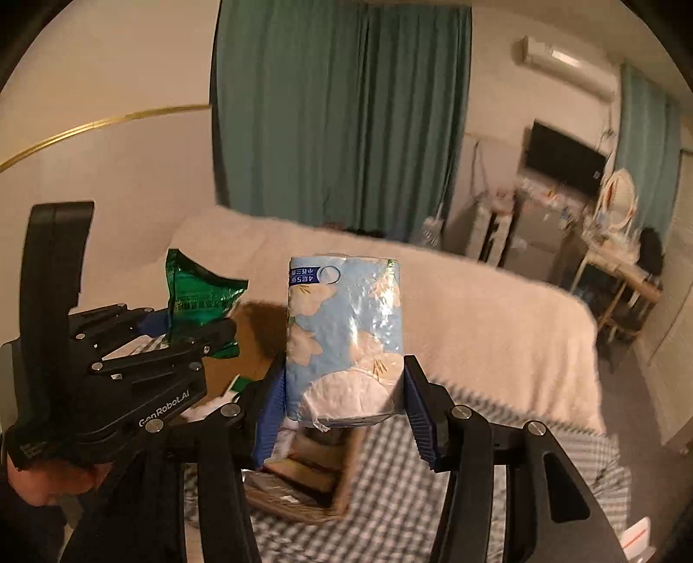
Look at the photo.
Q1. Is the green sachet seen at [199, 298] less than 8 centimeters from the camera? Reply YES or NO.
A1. NO.

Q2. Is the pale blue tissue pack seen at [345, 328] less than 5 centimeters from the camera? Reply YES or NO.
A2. NO.

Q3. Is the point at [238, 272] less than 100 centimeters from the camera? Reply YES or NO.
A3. YES.

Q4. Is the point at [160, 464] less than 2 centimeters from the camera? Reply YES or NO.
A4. NO.

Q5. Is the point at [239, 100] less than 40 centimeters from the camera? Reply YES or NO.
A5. NO.

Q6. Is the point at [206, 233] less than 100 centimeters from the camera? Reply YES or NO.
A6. YES.

